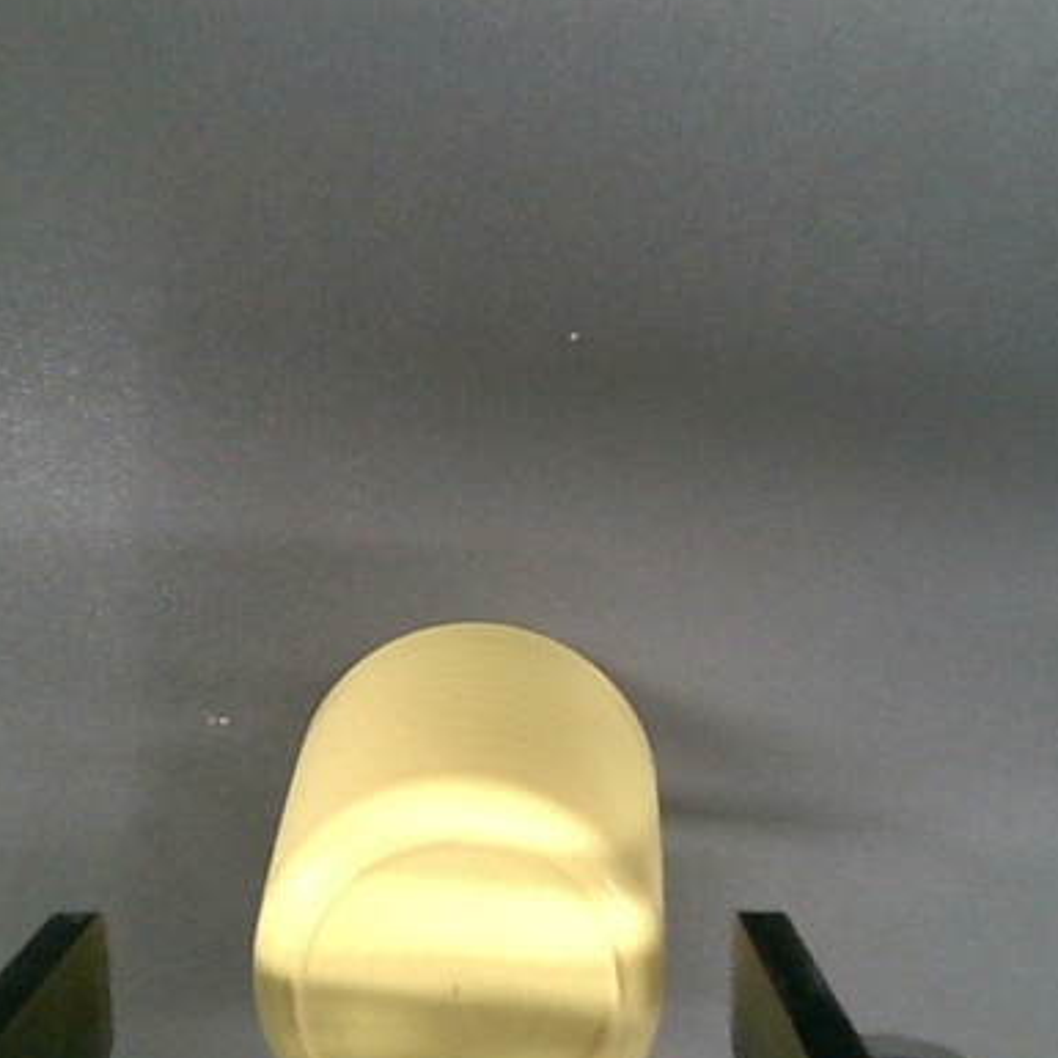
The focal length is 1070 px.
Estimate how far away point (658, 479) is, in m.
0.217
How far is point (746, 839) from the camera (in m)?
0.223
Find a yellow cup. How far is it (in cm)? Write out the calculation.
Location: (457, 941)
Endpoints: (265, 897), (660, 897)
Apparent span = 660 - 265 = 395 px
Real span: about 5.5 cm
Distance = focal length * real span / apparent span = 1070 * 5.5 / 395 = 14.9 cm
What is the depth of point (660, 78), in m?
0.209
